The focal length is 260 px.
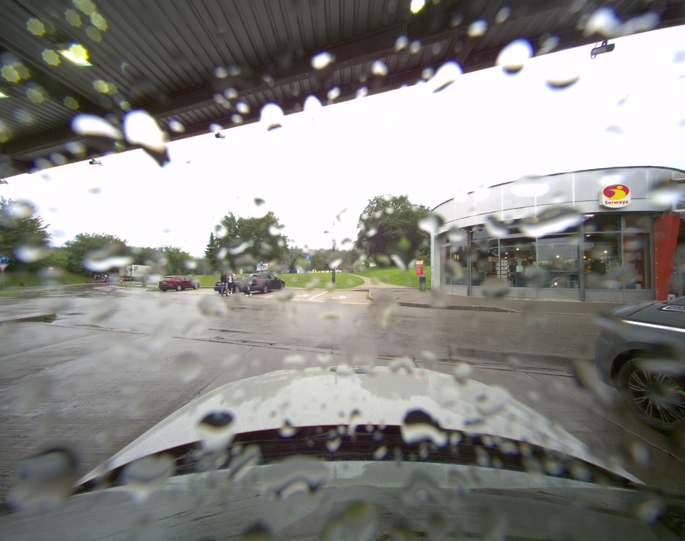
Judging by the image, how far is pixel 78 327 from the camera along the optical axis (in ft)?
24.2

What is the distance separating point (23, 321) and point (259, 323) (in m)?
7.79

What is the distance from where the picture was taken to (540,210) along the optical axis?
444 inches

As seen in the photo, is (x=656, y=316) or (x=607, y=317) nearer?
(x=656, y=316)

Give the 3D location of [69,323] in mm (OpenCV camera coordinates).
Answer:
(-8934, 1719, 8244)

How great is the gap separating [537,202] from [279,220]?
5077 cm

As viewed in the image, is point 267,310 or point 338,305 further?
point 338,305

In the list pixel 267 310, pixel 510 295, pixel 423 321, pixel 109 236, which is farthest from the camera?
pixel 109 236

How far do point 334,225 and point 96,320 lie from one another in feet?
57.4

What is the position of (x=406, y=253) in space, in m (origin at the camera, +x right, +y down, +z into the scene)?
(9.60, -2.40, 41.59)

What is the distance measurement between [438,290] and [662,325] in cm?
1476

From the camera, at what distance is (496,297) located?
1249 centimetres

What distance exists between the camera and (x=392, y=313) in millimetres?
9216

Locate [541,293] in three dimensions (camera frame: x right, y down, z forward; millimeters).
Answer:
(8749, 1073, 11534)

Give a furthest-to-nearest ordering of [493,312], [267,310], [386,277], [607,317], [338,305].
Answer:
1. [386,277]
2. [338,305]
3. [267,310]
4. [493,312]
5. [607,317]

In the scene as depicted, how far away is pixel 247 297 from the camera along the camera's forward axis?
18170 mm

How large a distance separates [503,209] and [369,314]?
8.55 metres

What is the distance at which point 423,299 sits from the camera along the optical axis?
1198 cm

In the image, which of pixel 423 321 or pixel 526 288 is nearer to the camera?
pixel 423 321

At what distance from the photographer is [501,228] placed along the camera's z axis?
41.3ft

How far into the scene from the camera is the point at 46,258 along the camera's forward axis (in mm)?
44944

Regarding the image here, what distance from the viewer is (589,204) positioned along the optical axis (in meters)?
10.6

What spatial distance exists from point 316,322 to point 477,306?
6085mm
